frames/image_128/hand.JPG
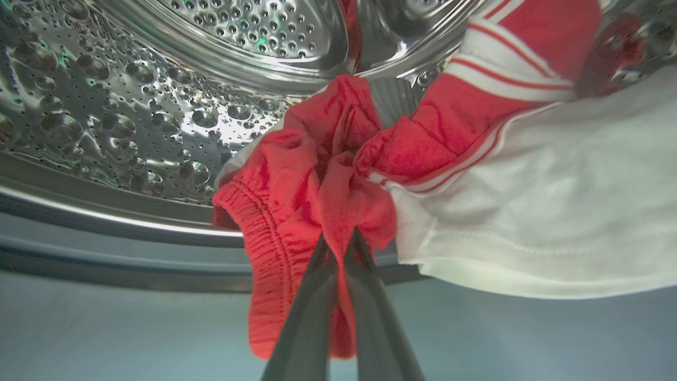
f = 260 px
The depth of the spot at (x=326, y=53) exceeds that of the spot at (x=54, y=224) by 212 mm.
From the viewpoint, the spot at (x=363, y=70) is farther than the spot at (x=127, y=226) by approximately 207 mm.
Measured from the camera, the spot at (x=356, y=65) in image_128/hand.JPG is 312 mm away.
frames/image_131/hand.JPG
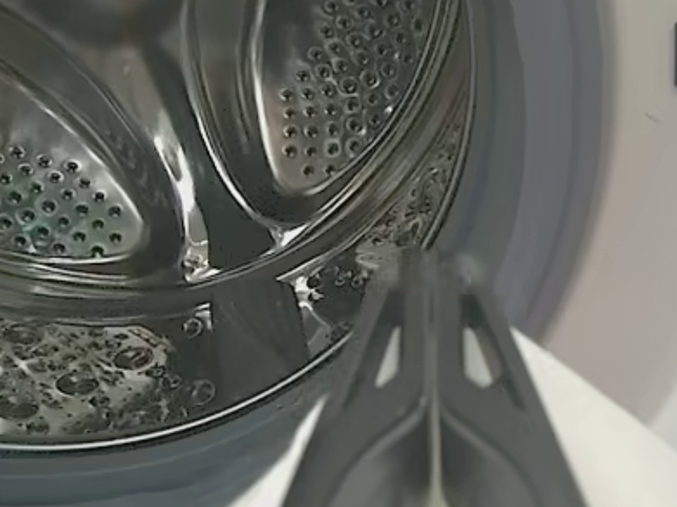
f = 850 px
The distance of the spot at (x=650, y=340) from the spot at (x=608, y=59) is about 90 mm.
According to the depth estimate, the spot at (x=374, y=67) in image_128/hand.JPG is 313 mm from the camera.
